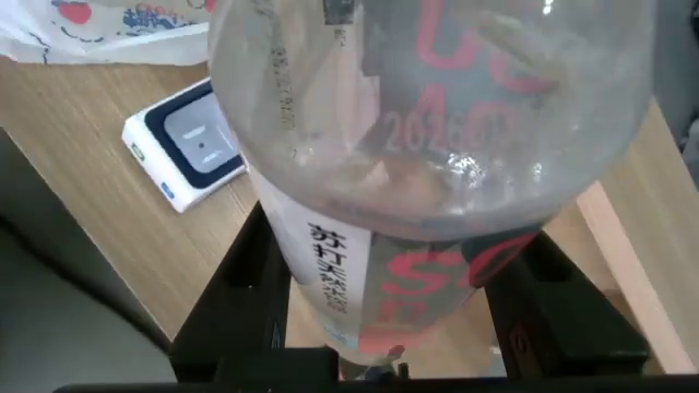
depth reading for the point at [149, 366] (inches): 40
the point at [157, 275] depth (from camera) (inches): 14
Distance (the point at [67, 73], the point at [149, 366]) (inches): 38
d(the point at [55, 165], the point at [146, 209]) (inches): 3
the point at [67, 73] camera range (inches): 13
